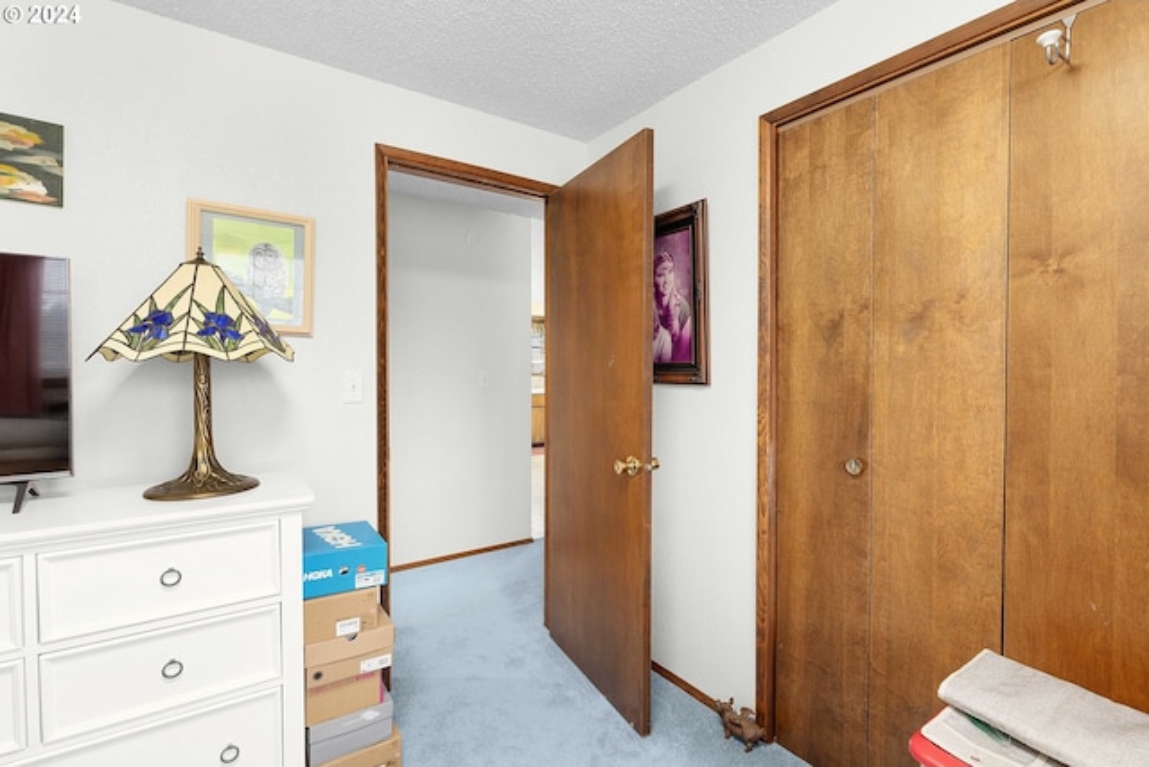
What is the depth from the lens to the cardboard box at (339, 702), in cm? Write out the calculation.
Edge pixels: (304, 710), (383, 684)
Physical size across the view ≈ 25.2 cm
Size in pixels = sqrt((383 - 304)^2 + (710 - 684)^2) = 83 px
Focal length ≈ 550 px
Depth = focal length * physical size / size in pixels = 550 * 25.2 / 83 = 167.0 cm
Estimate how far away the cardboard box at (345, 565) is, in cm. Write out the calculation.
Edge pixels: (302, 560), (388, 560)
Physical size across the view ≈ 26.3 cm
Size in pixels = 388 - 302 = 86 px
Depth = focal length * physical size / size in pixels = 550 * 26.3 / 86 = 168.2 cm
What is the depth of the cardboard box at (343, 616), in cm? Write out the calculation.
Edge pixels: (303, 624), (382, 609)
Physical size across the view ≈ 24.5 cm
Size in pixels = sqrt((382 - 303)^2 + (624 - 609)^2) = 80 px
Depth = focal length * physical size / size in pixels = 550 * 24.5 / 80 = 168.4 cm
